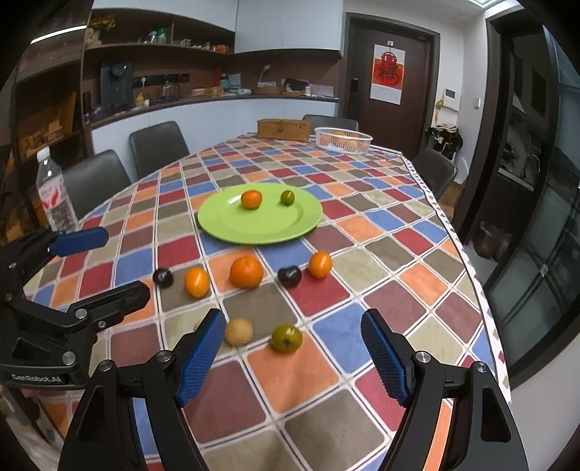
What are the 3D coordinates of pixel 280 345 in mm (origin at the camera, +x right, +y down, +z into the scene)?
(-12, 89, 195)

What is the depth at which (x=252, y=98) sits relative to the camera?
1794 millimetres

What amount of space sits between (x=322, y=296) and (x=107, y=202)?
0.621 metres

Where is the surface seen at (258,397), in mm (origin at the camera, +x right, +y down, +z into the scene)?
(-31, 131, 167)

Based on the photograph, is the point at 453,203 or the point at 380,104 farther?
the point at 380,104

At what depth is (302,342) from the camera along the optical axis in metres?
0.216

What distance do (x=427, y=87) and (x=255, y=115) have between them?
1.860 m

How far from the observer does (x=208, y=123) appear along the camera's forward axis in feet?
4.806

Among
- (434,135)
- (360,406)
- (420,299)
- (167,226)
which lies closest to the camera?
(360,406)

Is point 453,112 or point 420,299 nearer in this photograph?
point 420,299

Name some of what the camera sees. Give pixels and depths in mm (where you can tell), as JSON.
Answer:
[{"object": "green fruit", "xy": [286, 338], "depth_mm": 195}, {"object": "green plate", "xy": [224, 225], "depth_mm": 363}, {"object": "water bottle", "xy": [54, 192]}]

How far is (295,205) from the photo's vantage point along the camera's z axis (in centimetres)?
42.8

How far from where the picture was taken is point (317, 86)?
70.03 inches

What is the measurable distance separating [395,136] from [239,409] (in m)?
2.645

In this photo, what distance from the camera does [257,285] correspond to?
0.873 feet

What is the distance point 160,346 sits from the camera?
0.192 metres

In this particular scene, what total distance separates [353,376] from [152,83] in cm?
207.1

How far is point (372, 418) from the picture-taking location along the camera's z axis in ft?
0.493
